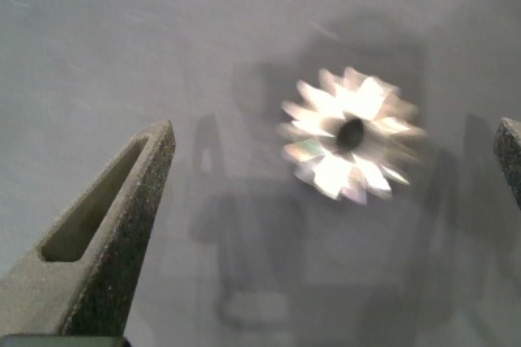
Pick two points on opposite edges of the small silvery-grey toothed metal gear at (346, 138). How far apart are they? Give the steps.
Physical span: about 3.9 cm
Edges: (328, 196), (366, 76)
Span in the image = sqrt((366 - 328)^2 + (196 - 76)^2) = 126 px
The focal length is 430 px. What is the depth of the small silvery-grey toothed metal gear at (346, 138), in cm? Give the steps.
Distance from the camera = focal length * physical span / span in the image = 430 * 3.9 / 126 = 13.3 cm
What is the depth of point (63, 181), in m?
0.18
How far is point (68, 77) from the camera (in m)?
0.17
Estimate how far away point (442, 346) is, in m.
0.17
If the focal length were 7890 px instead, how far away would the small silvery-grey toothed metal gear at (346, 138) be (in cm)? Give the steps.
Distance from the camera = focal length * physical span / span in the image = 7890 * 3.9 / 126 = 244.2 cm
